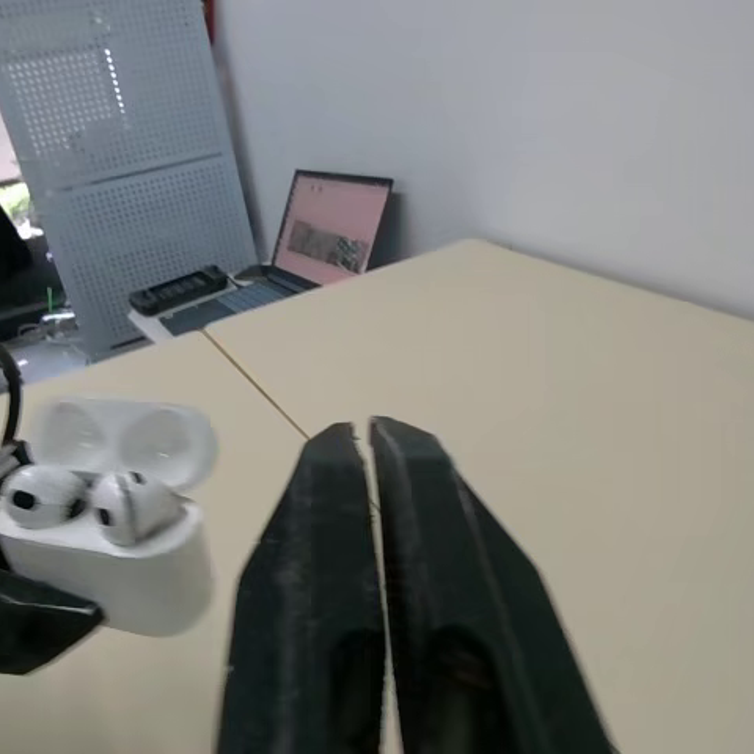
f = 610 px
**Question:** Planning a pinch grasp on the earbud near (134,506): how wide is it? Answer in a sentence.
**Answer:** Measured across, the earbud near (134,506) comes to 1.7 cm.

